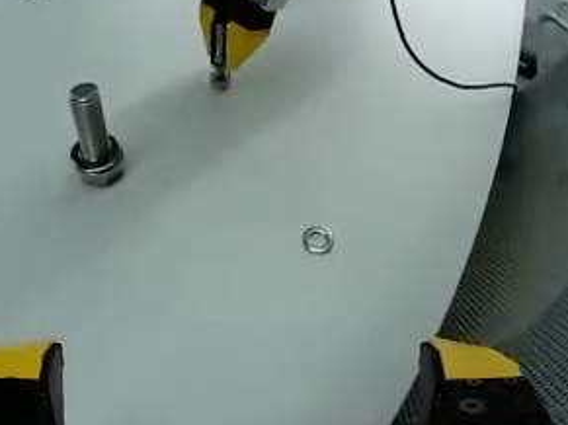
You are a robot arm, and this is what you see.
How far apart are point <412, 234> and point <266, 359> in real space, point to point (cm)? Tell me briefly.
=> Roughly 13.2 cm in a straight line.
Point <518, 180>: less than 64 cm from camera?
=> Yes.
Report the depth value at point <432, 121>. Give it in cm. Tell me briefly.
=> Roughly 35.9 cm from the viewpoint.
How far off is point <412, 234> from whoever took this picture (cm)? Tell me briefly.
=> 27.2 cm, roughly.
Between point <266, 359> and point <418, 209>, which is nearer the lens? Tell me briefly.
=> Point <266, 359>, it seems.
how far point <418, 209> from point <432, 121>
Give it in cm. Tell me briefly.
=> About 11.4 cm.
Report the depth value at point <492, 346>. Give it in cm. Answer in a sentence.
=> Point <492, 346> sits about 22.1 cm away.
distance from camera to point <157, 156> (cm)? Tell me briefly.
=> Depth: 27.8 cm.
